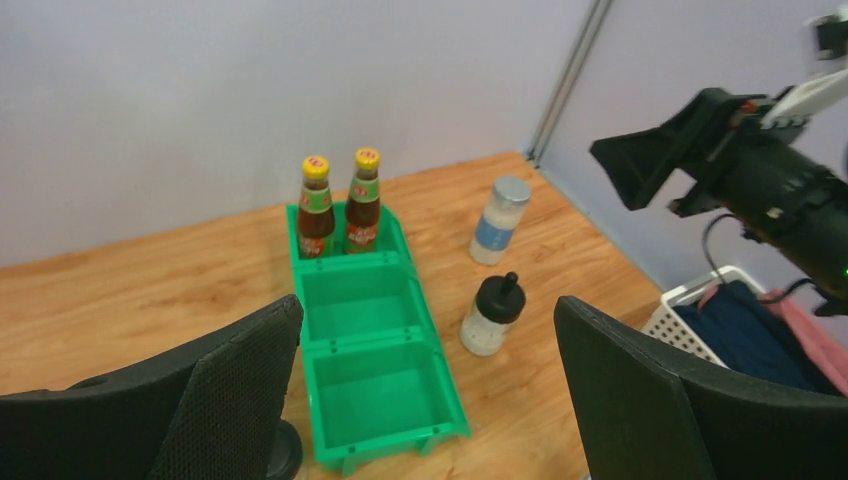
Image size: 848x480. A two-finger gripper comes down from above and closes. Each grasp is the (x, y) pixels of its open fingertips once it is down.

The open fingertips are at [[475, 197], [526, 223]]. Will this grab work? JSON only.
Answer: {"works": true}

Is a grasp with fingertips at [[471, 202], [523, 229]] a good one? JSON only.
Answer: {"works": false, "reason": "slips"}

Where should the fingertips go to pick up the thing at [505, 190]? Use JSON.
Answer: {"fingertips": [[482, 194], [530, 213]]}

